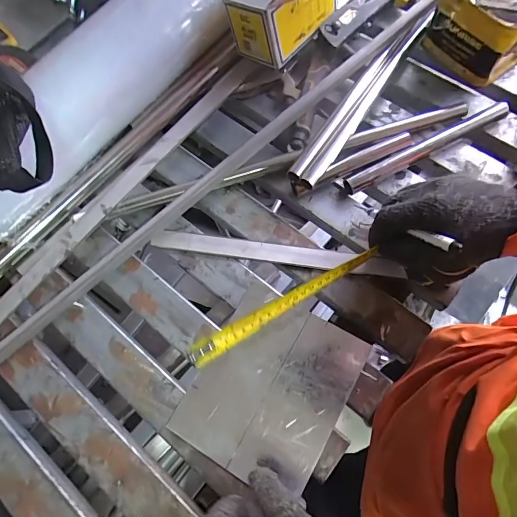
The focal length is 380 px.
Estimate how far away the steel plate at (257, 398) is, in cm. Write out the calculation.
Opposite edges: (318, 317), (226, 471)
Actual size ~ 19.4 cm
Size in pixels = sqrt((318 - 226)**2 + (471 - 317)**2) = 179 px
Distance = focal length * actual size / size in pixels = 380 * 19.4 / 179 = 41.2 cm
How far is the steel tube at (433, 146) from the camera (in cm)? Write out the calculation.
Opposite edges: (344, 189), (508, 107)
Actual size ~ 23.1 cm
Size in pixels = sqrt((508 - 344)**2 + (189 - 107)**2) = 183 px
Distance = focal length * actual size / size in pixels = 380 * 23.1 / 183 = 48.0 cm
